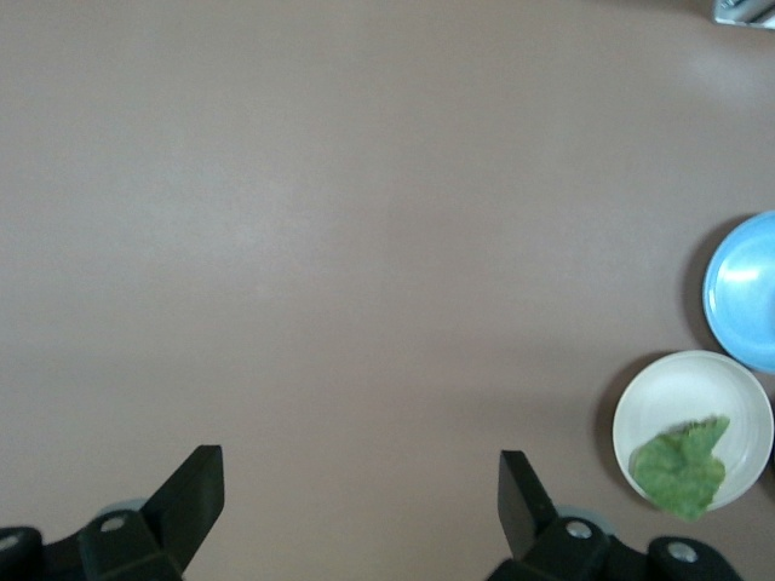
A card covers exactly one half of the image, left or right. Which half must it be if the part of the beige-pink plate seen at (x=692, y=393) is showing?
Left.
Of the two sideways gaps around the lettuce, is the gap to the left border the larger one?
Yes.
